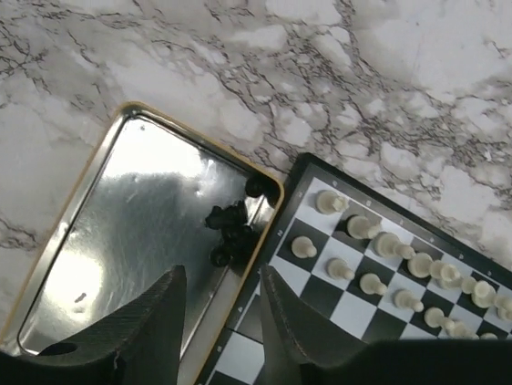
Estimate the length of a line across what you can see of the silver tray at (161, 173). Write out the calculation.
True span ≈ 13.6 cm
Edge pixels: (59, 220), (230, 306)
Span in the image = sqrt((230 - 59)^2 + (306 - 220)^2) = 191 px
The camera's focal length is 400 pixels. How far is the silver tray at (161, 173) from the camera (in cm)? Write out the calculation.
Depth = focal length * true span / span in the image = 400 * 13.6 / 191 = 28.5 cm
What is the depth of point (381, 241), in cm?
29.9
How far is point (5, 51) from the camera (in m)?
0.260
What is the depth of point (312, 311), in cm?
9.6
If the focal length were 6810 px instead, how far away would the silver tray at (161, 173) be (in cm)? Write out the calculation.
Depth = focal length * true span / span in the image = 6810 * 13.6 / 191 = 484.9 cm
